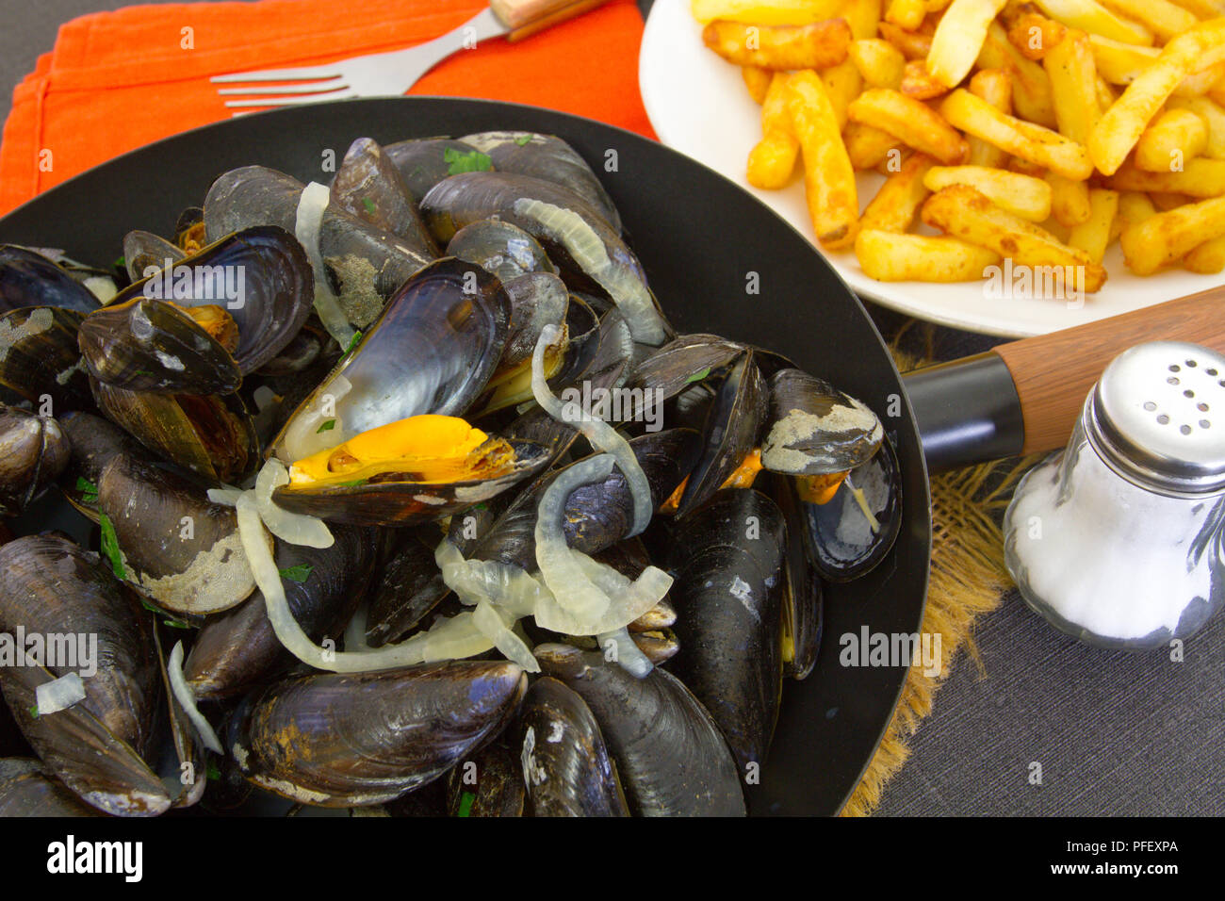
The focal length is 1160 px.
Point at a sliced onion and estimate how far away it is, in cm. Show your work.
Location: (593, 433)
Edge pixels: (534, 352), (652, 514)
Size in the image = √((652 - 534)² + (514 - 352)²) = 200 px
Actual size ≈ 4.4 cm
Distance from the camera = focal length × actual size / size in the image = 1160 × 4.4 / 200 = 25.5 cm
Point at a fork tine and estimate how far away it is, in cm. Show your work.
Location: (285, 89)
Edge pixels: (217, 92), (347, 85)
Size in the image = √((347 - 217)² + (92 - 85)²) = 130 px
Actual size ≈ 4.6 cm
Distance from the camera = focal length × actual size / size in the image = 1160 × 4.6 / 130 = 41.0 cm
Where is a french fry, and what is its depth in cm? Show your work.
Location: (1007, 235)
Edge pixels: (929, 198), (1105, 278)
Size in the image = √((1105 - 929)² + (278 - 198)²) = 193 px
Actual size ≈ 5.6 cm
Distance from the camera = focal length × actual size / size in the image = 1160 × 5.6 / 193 = 33.7 cm
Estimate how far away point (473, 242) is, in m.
0.280
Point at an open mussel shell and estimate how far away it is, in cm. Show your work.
Location: (371, 729)
Edge pixels: (234, 757), (521, 697)
Size in the image = √((521 - 234)² + (757 - 697)²) = 293 px
Actual size ≈ 6.0 cm
Distance from the camera = focal length × actual size / size in the image = 1160 × 6.0 / 293 = 23.8 cm
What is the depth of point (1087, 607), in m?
0.300
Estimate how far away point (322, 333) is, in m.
0.279
